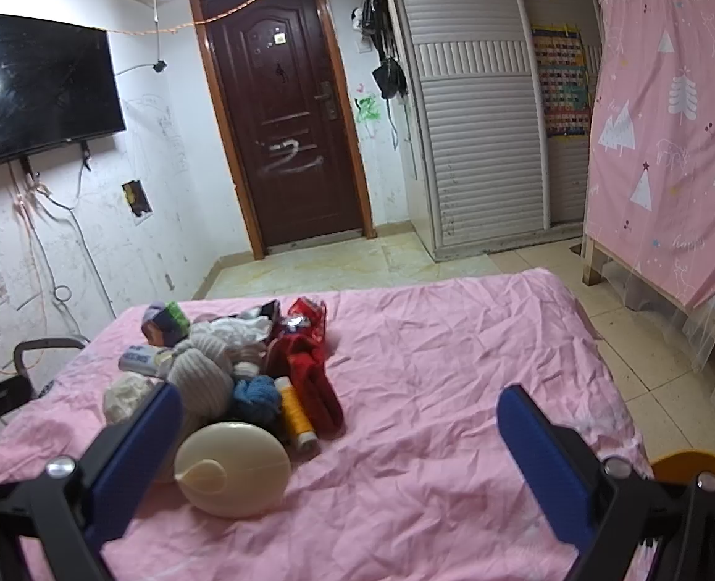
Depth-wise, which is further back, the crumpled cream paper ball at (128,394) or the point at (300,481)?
The crumpled cream paper ball at (128,394)
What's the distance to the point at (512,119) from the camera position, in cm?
183.1 cm
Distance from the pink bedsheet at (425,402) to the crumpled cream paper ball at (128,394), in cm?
24.2 cm
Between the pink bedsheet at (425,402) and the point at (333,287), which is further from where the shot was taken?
The point at (333,287)
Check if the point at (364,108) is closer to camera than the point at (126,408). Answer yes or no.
No
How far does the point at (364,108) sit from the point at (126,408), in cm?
245.9 cm
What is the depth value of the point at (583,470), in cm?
6.9 cm
